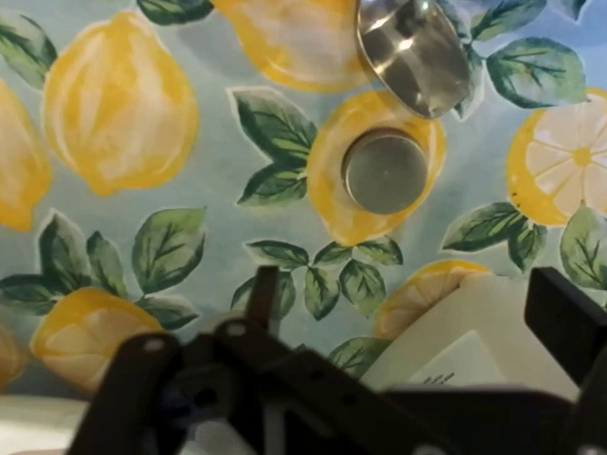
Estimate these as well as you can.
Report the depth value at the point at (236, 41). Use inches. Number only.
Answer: 8
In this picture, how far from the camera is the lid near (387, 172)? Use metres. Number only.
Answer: 0.23
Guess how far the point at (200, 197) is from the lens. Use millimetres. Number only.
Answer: 237
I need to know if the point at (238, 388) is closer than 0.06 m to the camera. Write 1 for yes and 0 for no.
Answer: 0
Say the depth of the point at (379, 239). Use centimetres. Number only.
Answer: 25
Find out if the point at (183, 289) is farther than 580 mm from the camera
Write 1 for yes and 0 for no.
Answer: 0
